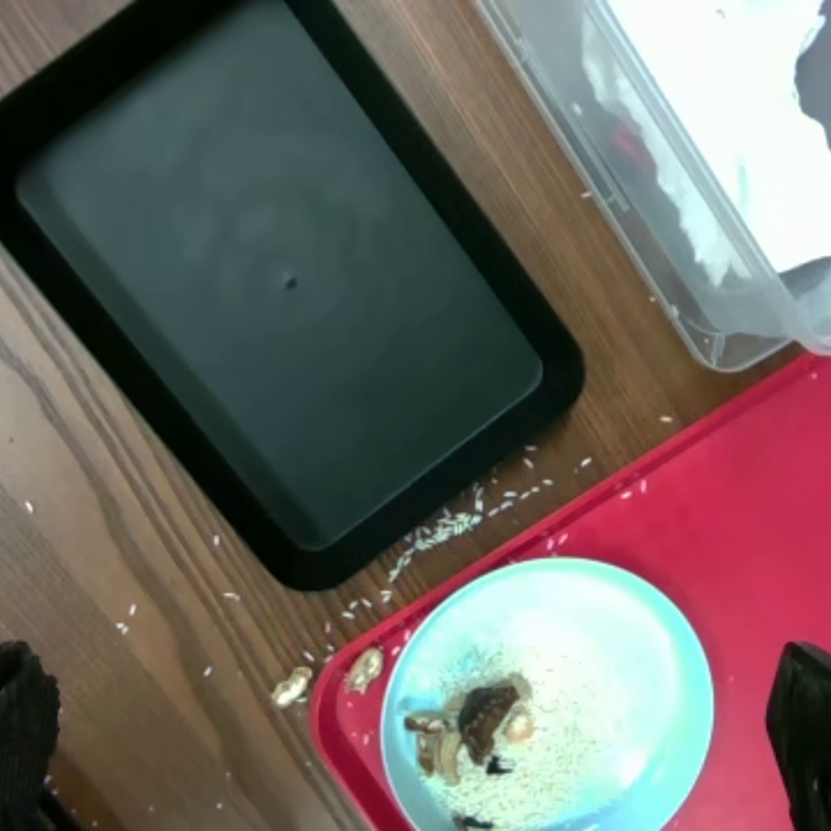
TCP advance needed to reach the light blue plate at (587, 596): 0.262 m.
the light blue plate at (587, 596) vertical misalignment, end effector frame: 0.203 m down.
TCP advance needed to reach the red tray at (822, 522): 0.292 m.
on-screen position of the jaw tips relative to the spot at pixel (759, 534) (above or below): Below.
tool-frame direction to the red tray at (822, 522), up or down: Down.
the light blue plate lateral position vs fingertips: 0.098 m to the right.
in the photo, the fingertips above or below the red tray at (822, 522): Below.
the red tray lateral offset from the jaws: 0.239 m to the right.
